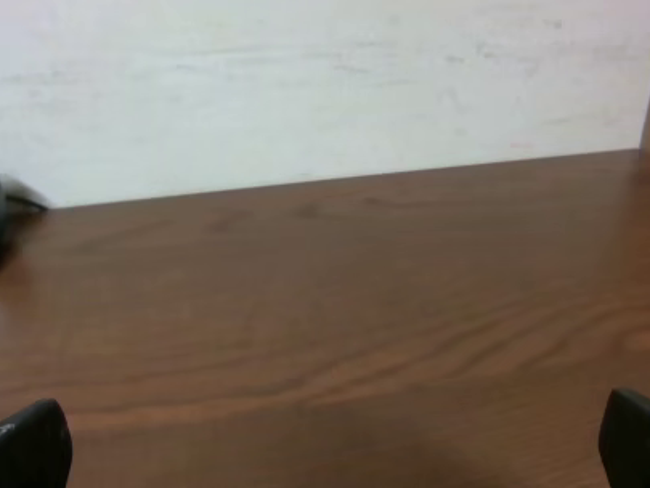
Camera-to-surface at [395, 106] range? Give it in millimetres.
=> 600 mm
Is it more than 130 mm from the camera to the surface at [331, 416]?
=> Yes
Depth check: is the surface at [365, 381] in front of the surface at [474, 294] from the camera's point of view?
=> Yes
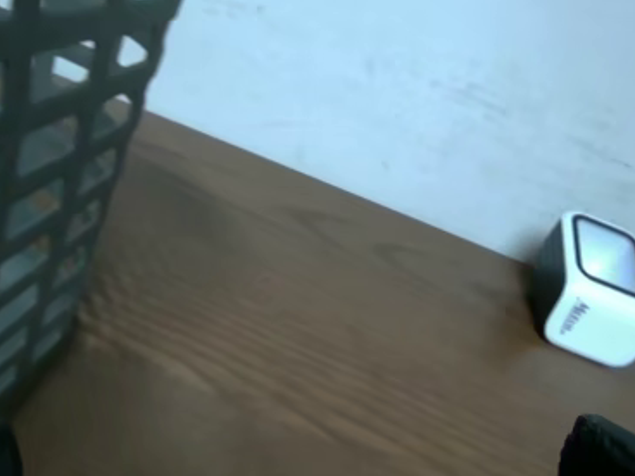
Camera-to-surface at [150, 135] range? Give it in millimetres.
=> 571 mm
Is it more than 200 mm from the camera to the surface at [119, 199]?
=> Yes
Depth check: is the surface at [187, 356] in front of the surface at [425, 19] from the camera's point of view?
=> Yes
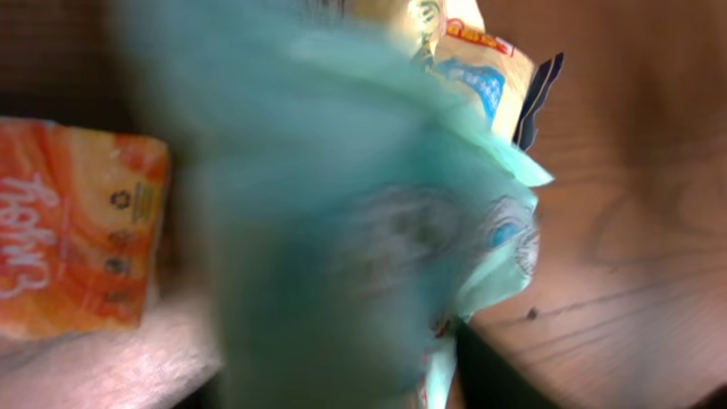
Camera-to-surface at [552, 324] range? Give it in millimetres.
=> 224 mm
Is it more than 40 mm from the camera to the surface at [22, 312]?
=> Yes
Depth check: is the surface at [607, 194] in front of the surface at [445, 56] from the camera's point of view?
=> No
